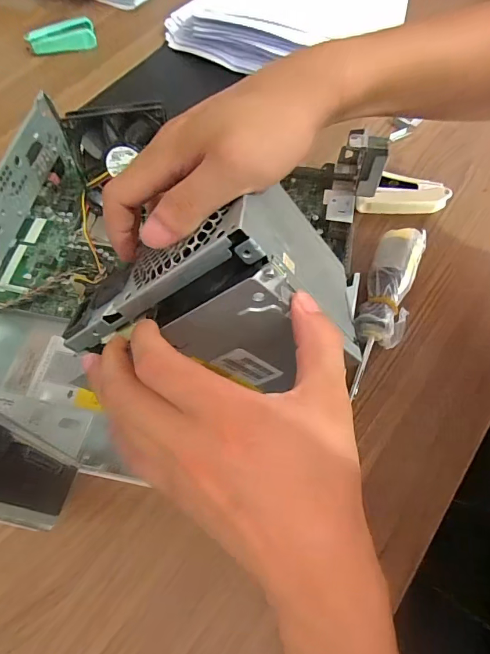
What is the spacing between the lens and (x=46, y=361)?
1.180 ft

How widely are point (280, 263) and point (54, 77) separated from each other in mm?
528

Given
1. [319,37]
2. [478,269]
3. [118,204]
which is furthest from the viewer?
[319,37]

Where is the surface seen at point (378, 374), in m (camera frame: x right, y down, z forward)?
(0.113, 0.040, 0.341)

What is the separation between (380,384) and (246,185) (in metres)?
0.212

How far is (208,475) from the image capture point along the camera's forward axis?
0.574 feet

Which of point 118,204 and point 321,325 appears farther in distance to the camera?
point 118,204

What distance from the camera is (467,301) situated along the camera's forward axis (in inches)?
14.88

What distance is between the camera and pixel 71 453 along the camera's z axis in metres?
0.288

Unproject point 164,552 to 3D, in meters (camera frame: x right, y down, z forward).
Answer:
(-0.059, 0.165, 0.296)

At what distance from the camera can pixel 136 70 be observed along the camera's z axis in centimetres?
53.4

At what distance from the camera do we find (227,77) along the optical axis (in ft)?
1.761

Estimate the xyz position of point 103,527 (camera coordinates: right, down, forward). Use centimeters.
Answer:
(-10.8, 15.2, 30.7)

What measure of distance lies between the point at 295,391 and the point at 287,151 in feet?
0.394

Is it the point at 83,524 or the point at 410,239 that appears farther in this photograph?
the point at 410,239

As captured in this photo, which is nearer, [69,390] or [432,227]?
[69,390]

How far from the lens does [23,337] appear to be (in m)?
0.377

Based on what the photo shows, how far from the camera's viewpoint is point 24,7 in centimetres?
57.9

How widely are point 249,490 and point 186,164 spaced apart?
163 millimetres

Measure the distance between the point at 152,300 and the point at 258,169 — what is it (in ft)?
0.289

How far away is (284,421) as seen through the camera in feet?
0.580

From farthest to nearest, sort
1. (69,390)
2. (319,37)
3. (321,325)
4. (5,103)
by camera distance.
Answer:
(319,37) → (5,103) → (69,390) → (321,325)

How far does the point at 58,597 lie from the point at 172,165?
30.3cm
